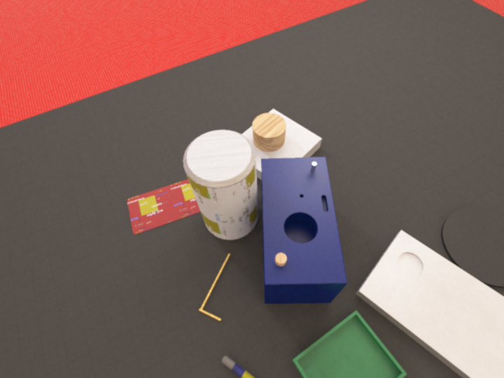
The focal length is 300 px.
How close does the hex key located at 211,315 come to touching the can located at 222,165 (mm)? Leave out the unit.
16
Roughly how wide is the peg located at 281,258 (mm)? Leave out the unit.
10
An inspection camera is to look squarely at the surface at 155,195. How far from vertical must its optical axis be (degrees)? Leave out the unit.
0
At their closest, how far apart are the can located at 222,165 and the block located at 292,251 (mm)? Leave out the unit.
5
